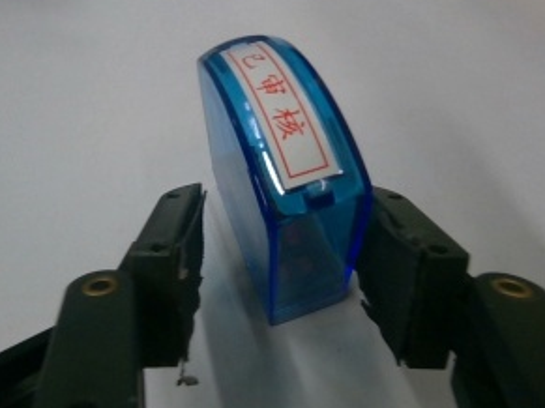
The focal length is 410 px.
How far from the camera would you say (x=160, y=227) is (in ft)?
0.25

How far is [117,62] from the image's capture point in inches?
6.70

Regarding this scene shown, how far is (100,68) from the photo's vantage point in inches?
6.63

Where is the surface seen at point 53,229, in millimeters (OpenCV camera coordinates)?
(-71, 8, 126)

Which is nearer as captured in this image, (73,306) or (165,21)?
(73,306)

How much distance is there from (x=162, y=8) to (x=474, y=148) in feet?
0.50

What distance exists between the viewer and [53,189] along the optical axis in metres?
0.13

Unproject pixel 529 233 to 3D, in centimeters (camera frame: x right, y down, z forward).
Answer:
(7.4, 0.8, 12.4)

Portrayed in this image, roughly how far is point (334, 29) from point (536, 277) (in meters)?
0.12

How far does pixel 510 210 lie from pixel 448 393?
5.9cm

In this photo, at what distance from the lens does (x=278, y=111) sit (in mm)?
72

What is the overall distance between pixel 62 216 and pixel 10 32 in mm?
119

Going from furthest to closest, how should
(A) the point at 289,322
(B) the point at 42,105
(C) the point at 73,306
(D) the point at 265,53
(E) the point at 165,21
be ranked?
(E) the point at 165,21 → (B) the point at 42,105 → (A) the point at 289,322 → (D) the point at 265,53 → (C) the point at 73,306

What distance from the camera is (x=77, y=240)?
12.4cm

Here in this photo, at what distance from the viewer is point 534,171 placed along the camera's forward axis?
0.14 m

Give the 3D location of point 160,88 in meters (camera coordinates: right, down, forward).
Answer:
(-0.046, -0.047, 0.161)

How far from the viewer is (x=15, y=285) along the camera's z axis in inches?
4.55

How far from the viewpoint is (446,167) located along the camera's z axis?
137 millimetres

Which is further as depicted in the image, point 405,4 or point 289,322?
point 405,4

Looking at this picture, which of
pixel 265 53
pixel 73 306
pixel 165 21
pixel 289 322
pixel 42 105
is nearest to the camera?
pixel 73 306

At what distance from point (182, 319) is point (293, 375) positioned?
0.04 meters

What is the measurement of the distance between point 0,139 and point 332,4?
0.15 m

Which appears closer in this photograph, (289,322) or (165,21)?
(289,322)
